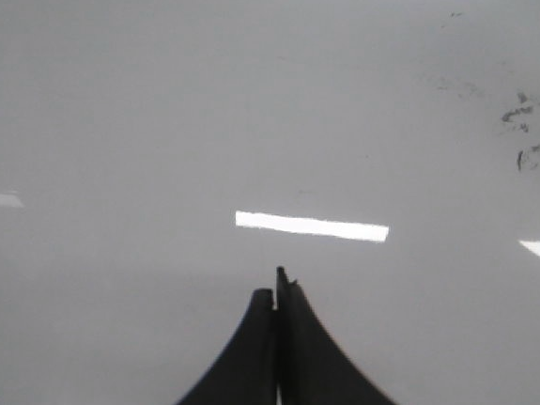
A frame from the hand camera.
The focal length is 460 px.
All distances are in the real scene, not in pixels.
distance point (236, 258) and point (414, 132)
159mm
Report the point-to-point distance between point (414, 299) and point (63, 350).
248mm
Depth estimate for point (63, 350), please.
326mm
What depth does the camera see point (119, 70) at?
345mm
